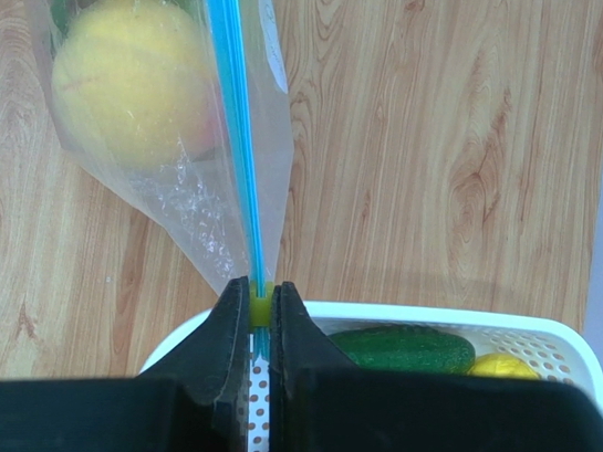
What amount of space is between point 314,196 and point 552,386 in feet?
1.14

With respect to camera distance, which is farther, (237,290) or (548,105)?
(548,105)

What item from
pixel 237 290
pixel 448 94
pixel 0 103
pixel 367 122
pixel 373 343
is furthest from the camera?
pixel 448 94

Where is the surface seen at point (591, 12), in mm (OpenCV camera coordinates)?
(286, -212, 504)

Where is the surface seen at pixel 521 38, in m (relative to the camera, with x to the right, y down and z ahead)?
(0.204, -0.176, 0.468)

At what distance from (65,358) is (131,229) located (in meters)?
0.10

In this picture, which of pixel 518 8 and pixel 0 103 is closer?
pixel 0 103

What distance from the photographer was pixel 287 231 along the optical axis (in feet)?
1.22

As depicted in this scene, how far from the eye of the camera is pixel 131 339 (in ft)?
1.06

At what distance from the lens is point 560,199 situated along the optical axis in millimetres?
483

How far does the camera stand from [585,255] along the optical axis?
495mm

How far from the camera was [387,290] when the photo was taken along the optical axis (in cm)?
40.6

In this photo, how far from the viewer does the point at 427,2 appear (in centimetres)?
42.8

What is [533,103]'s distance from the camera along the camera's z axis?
0.47 m

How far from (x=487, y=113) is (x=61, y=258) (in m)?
0.38

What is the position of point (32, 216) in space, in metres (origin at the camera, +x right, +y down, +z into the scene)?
(-0.179, -0.007, 0.302)

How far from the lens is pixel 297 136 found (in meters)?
0.38

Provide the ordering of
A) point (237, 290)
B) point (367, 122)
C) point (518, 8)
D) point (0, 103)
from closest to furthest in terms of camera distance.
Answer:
1. point (237, 290)
2. point (0, 103)
3. point (367, 122)
4. point (518, 8)

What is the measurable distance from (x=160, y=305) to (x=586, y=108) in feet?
1.48

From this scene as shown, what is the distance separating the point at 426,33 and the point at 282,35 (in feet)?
0.44

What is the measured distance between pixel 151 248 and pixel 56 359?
9.8 cm

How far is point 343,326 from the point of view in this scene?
0.35m

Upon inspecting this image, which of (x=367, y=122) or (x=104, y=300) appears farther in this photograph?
(x=367, y=122)
